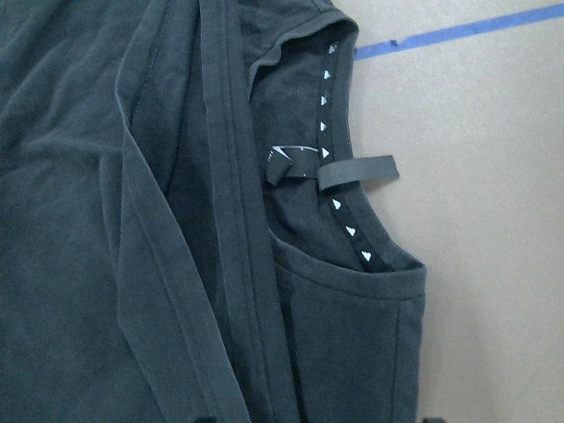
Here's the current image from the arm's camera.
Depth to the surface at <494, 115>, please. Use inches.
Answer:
Approximately 10.5 inches
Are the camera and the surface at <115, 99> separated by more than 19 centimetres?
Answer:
Yes
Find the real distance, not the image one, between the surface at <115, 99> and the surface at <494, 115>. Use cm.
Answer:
Approximately 27.5 centimetres
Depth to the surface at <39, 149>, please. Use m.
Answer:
Approximately 0.322 metres
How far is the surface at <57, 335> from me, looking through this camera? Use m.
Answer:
Approximately 0.277 metres
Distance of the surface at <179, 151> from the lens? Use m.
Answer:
Approximately 0.299 metres
